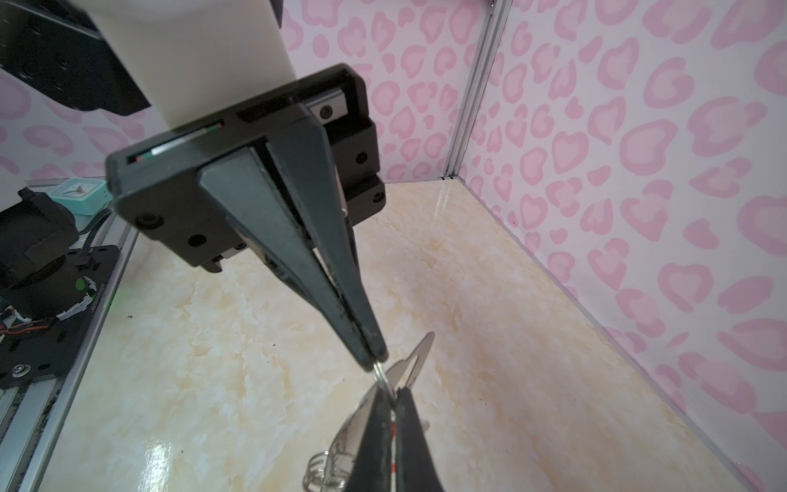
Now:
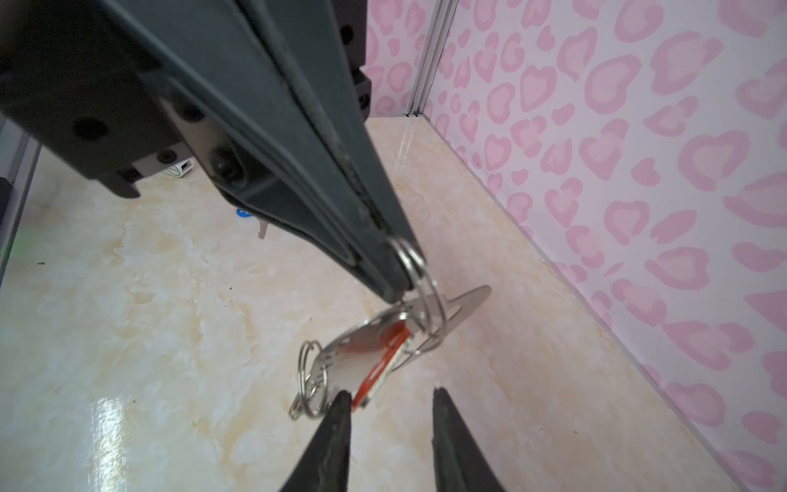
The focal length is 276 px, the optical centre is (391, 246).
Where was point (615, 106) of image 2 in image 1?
[654, 167]
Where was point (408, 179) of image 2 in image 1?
[442, 239]
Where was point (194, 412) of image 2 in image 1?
[231, 469]
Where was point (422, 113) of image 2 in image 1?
[457, 175]
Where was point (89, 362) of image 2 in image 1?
[152, 409]
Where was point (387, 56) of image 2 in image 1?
[423, 129]
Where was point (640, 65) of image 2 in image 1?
[677, 129]
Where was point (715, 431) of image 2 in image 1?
out of view
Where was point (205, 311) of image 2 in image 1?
[250, 366]
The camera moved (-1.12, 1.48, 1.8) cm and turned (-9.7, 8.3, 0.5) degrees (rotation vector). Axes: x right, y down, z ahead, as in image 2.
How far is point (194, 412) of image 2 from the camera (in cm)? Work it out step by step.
Same point in image 1: (231, 469)
Lens distortion: small, but non-square pixels can throw off triangulation
Estimated depth: about 26.0 cm
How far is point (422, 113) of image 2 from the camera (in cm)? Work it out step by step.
Same point in image 1: (457, 175)
Lens distortion: small, but non-square pixels can throw off triangulation
Estimated depth: about 78.3 cm
